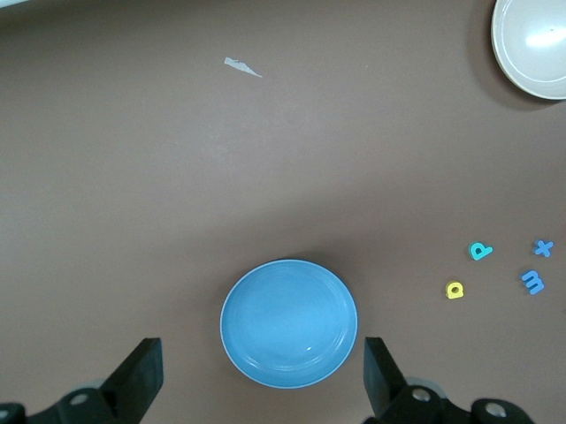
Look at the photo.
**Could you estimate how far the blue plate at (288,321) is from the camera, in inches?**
20.1 inches.

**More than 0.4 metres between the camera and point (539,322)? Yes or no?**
Yes.

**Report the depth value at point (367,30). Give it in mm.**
466 millimetres.

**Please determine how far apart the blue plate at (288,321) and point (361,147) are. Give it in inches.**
10.9 inches.

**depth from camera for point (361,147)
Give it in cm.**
48.7 centimetres.

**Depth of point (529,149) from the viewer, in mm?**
500 millimetres.

